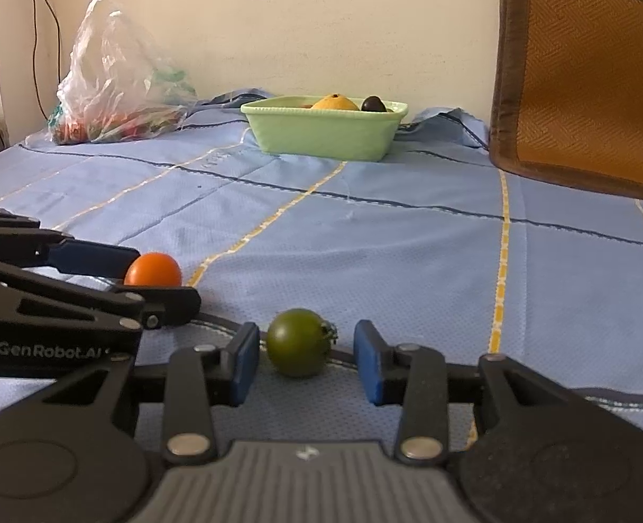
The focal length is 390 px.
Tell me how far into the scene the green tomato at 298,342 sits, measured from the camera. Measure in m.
Close to 0.139 metres.
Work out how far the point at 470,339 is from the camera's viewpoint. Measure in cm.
Maybe 16.6 centimetres.
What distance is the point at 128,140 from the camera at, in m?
0.497 metres or so.
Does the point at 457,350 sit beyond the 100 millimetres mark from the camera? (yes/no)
Yes.
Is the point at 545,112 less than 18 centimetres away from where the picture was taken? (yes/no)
No.
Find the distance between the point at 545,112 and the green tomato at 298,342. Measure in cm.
My estimate is 46.5 centimetres.
